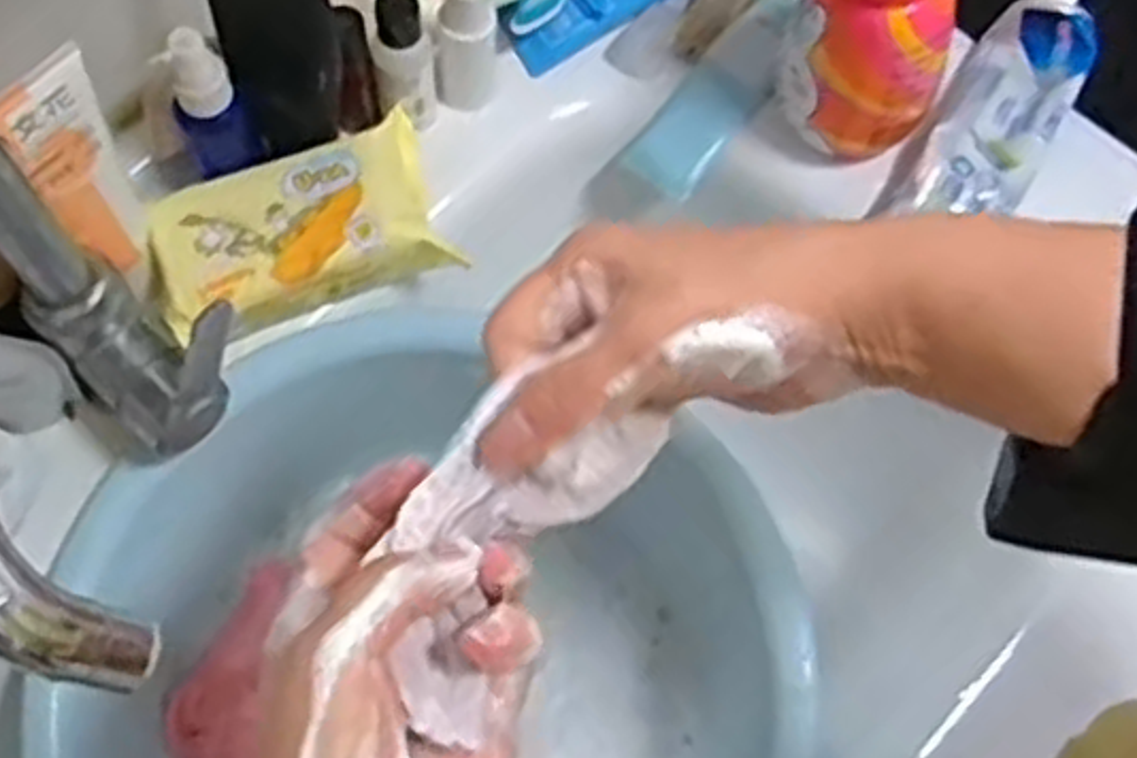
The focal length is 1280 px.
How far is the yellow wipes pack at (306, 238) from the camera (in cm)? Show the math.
Opposite edges: (158, 281), (427, 187)
Physical size ≈ 12.7 cm
Size in the image = √((427 − 158)² + (281 − 187)²) = 285 px
Depth = focal length × physical size ÷ size in the image = 1280 × 12.7 ÷ 285 = 57.0 cm
